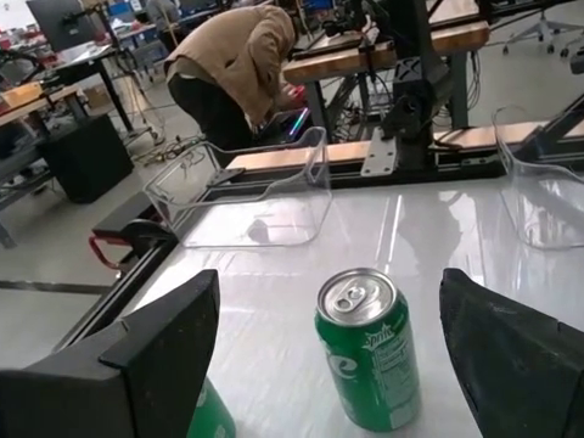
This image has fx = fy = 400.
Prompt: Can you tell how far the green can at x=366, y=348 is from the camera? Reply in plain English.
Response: The green can at x=366, y=348 appears at a camera distance of 24.9 cm.

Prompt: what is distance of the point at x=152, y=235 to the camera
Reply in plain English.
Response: In this image, the depth of the point at x=152, y=235 is roughly 64.7 cm.

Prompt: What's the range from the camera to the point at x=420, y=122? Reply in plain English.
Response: The point at x=420, y=122 has a depth from the camera of 54.4 cm.

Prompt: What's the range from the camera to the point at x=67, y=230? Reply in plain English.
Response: The distance between the lens and the point at x=67, y=230 is 331.5 cm.

